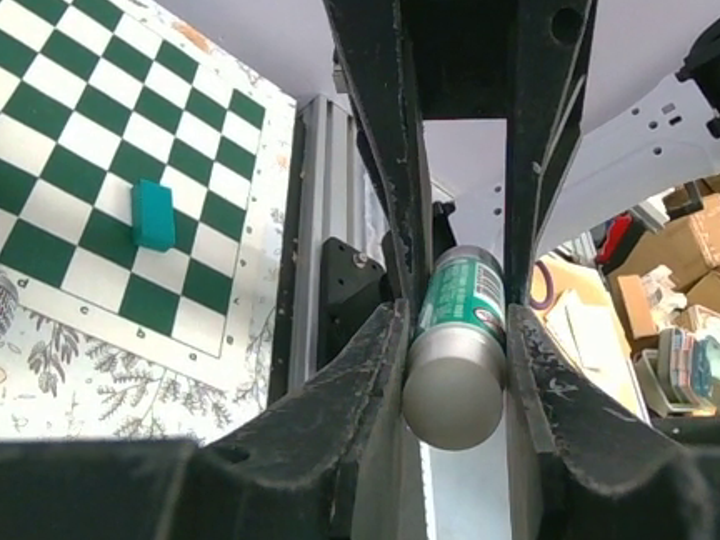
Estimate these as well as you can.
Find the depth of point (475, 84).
21.5 cm.

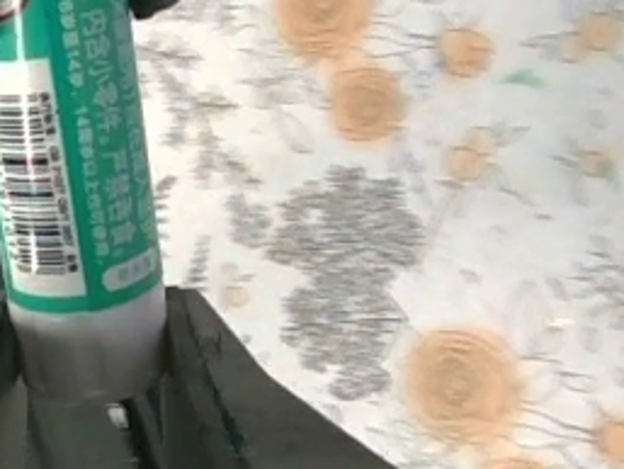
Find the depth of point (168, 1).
11.6 cm.

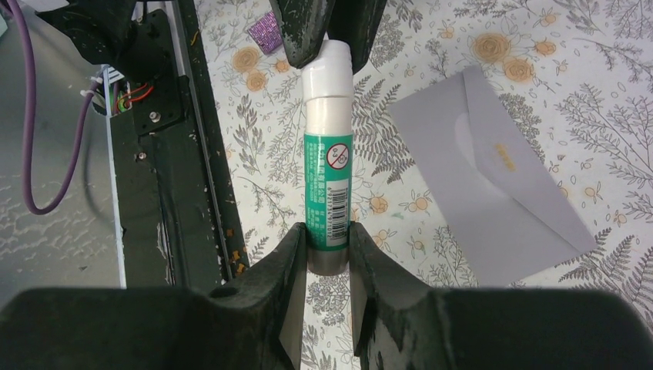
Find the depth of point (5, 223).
45.2 cm.

